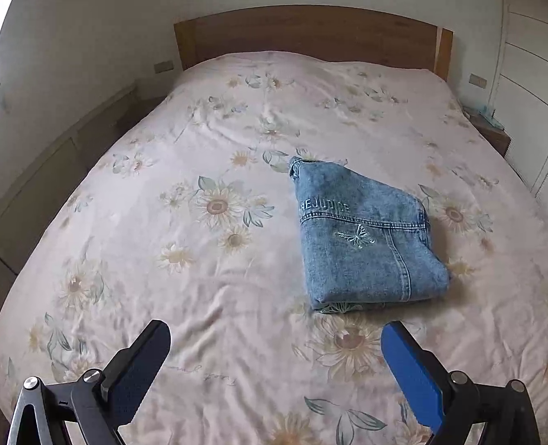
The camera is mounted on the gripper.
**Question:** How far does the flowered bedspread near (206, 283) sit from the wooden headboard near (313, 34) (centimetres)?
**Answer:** 154.6 cm.

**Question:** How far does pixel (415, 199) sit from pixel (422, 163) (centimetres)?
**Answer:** 26.3 cm.

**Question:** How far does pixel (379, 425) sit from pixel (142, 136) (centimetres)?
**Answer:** 105.6 cm.

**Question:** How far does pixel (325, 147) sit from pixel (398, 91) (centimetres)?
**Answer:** 74.0 cm.

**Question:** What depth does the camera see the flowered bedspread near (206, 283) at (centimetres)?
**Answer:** 38.4 cm.

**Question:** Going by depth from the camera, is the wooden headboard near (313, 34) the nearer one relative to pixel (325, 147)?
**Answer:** No.

